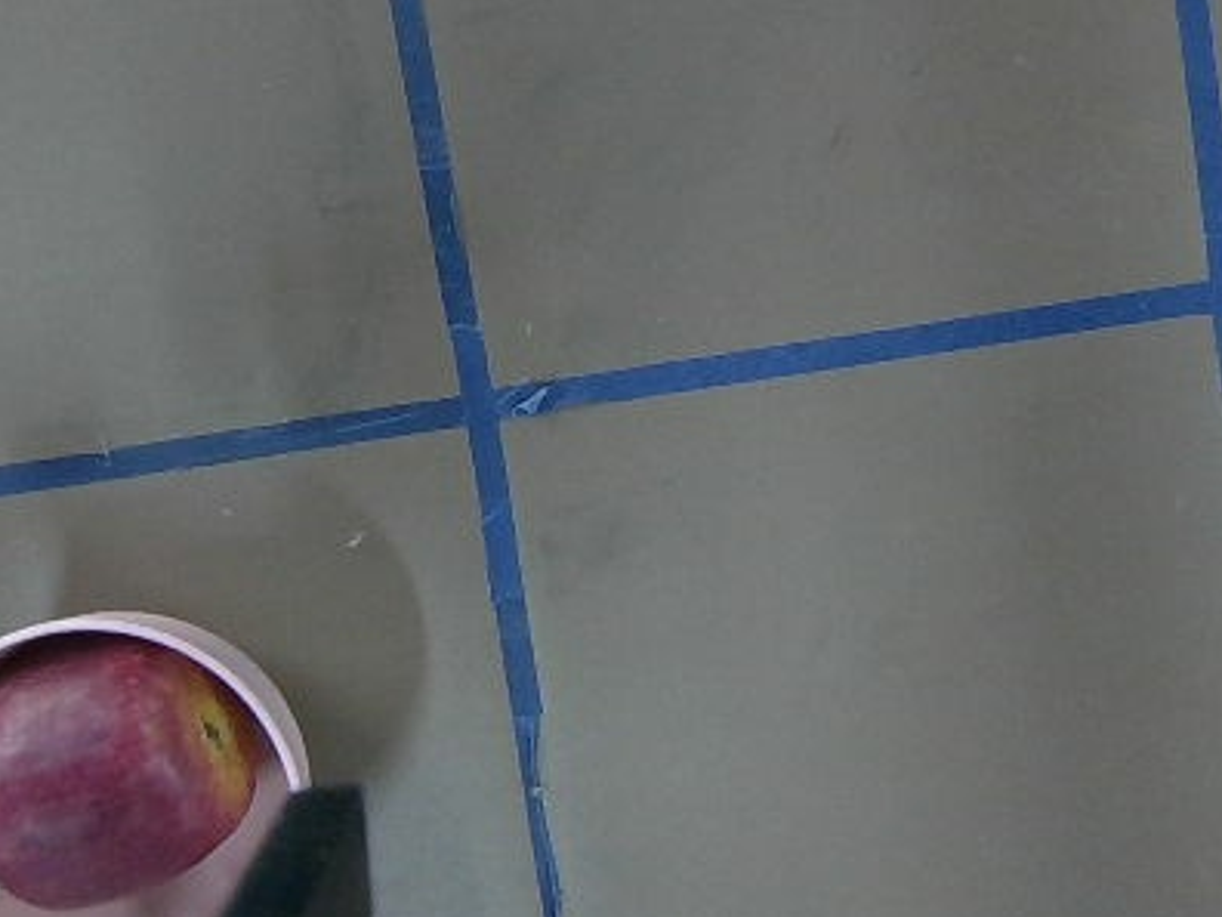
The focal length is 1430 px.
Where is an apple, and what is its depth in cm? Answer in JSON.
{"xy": [103, 757], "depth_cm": 39.4}
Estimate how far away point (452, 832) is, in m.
0.460
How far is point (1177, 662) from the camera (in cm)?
45.3
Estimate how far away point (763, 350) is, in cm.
44.3
